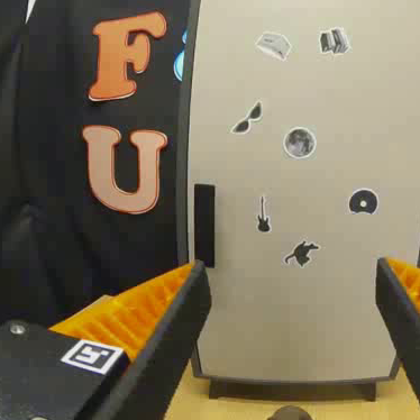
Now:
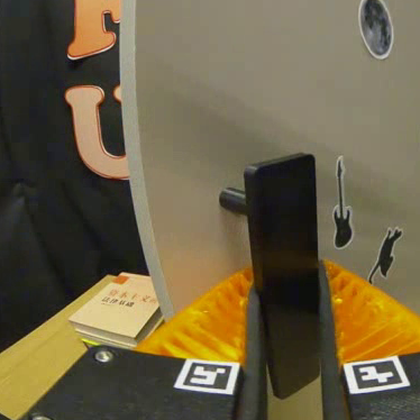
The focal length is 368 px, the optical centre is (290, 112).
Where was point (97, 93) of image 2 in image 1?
[114, 135]
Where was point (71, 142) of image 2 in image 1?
[83, 173]
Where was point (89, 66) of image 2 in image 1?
[108, 109]
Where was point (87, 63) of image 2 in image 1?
[106, 106]
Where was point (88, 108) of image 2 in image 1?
[103, 146]
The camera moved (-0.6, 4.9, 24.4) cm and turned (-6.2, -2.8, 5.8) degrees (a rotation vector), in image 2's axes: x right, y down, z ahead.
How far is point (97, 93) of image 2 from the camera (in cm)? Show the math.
Same point in image 1: (114, 135)
Lens distortion: too large to triangulate
Depth by eye ≈ 90.2 cm
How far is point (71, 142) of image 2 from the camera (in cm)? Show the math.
Same point in image 1: (83, 173)
Lens distortion: too large to triangulate
Depth by eye ≈ 92.1 cm
